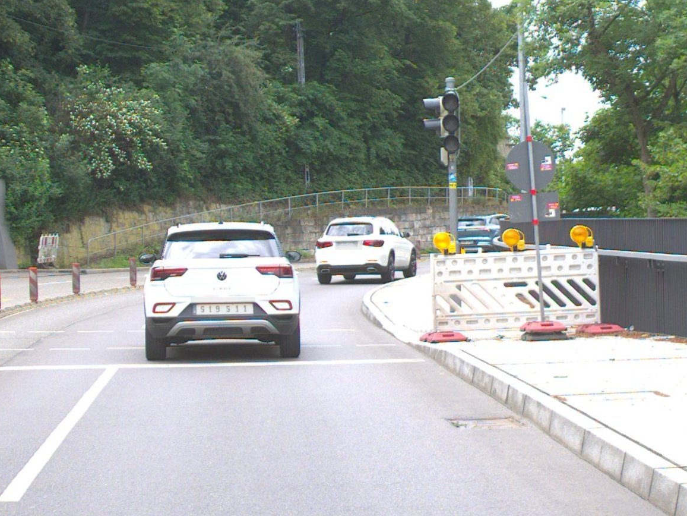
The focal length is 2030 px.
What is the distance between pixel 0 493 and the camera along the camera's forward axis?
11.8 metres

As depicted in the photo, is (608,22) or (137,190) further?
(137,190)

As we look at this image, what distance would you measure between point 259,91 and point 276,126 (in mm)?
2373

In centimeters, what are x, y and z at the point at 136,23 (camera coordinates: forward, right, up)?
(7628, -776, 871)

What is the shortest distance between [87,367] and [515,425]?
25.8 feet

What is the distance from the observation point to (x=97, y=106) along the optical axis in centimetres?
6789

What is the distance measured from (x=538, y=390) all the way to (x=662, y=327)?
791 centimetres

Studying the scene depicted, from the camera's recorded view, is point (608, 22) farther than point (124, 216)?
No

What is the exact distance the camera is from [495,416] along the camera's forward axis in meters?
15.9

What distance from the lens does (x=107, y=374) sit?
70.1ft

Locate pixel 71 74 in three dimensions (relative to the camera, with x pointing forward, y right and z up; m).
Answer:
(70.26, -9.38, 6.30)

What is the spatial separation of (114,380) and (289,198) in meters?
58.6

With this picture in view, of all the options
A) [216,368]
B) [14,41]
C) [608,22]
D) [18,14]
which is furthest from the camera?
[14,41]

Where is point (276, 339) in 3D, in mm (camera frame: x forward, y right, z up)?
(22468, -740, -888)

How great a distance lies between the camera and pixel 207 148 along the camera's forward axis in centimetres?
7312

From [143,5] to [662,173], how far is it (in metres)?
35.3

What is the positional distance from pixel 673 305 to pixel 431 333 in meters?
4.87

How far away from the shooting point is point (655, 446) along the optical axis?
482 inches

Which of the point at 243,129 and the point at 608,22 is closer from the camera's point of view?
the point at 608,22

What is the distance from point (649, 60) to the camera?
42.8m

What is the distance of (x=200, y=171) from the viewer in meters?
72.5

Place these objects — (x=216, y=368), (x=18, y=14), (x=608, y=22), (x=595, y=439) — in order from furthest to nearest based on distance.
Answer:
1. (x=18, y=14)
2. (x=608, y=22)
3. (x=216, y=368)
4. (x=595, y=439)

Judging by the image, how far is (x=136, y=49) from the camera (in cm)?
7574
